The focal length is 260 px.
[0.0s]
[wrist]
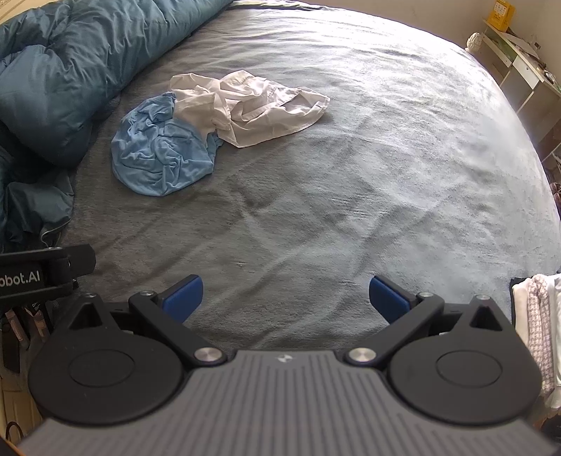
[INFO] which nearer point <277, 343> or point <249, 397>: point <249, 397>
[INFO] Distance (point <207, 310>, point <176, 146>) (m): 0.344
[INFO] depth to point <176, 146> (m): 0.506
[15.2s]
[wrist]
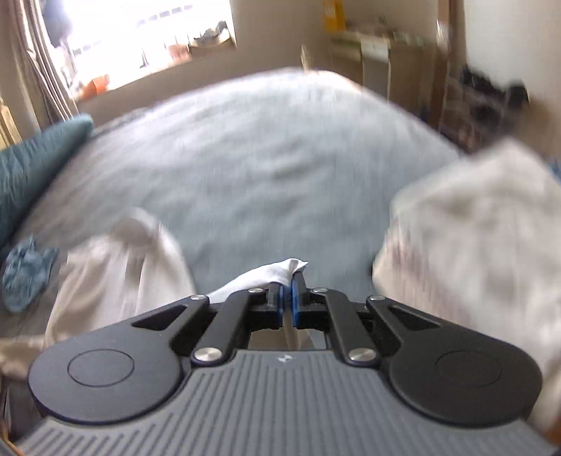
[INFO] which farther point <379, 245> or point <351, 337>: point <379, 245>
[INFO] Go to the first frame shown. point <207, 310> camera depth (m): 0.403
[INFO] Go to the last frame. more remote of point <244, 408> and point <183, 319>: point <183, 319>
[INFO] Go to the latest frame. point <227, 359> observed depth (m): 0.061
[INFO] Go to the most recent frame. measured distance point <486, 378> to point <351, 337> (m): 0.041
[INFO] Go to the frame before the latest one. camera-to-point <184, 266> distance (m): 0.434
